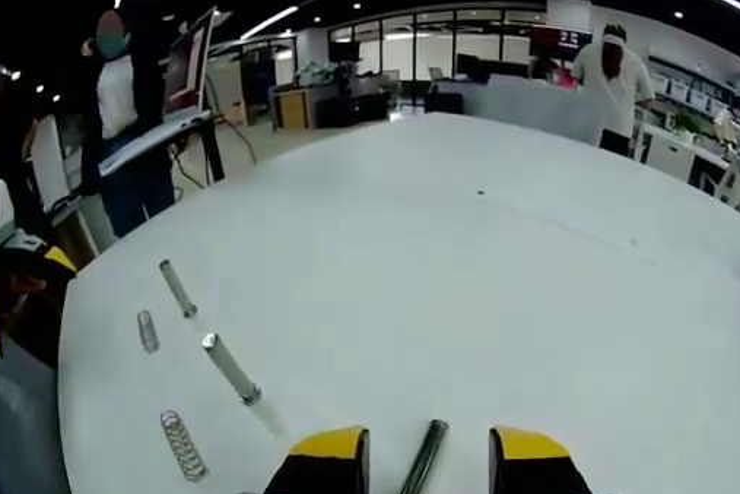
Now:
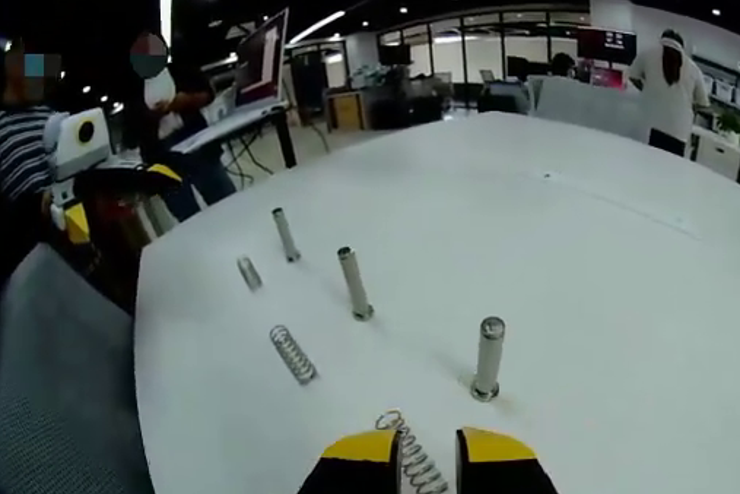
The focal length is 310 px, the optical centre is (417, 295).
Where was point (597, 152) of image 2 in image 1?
[544, 158]
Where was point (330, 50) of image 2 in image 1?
[281, 46]
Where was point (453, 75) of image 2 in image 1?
[401, 72]
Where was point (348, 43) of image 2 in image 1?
[298, 38]
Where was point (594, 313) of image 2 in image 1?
[524, 392]
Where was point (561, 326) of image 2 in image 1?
[479, 415]
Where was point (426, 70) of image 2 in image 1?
[375, 67]
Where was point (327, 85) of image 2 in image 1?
[275, 82]
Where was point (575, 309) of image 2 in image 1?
[500, 387]
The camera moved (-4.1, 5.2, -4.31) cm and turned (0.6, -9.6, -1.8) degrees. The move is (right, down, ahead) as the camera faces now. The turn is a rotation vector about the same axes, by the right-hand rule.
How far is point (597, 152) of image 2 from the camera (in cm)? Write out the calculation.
Same point in image 1: (544, 158)
Lens distortion: too large to triangulate
Estimated depth ≈ 57.6 cm
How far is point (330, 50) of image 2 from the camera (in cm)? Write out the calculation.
Same point in image 1: (281, 46)
Lens distortion: too large to triangulate
Estimated depth ≈ 424.5 cm
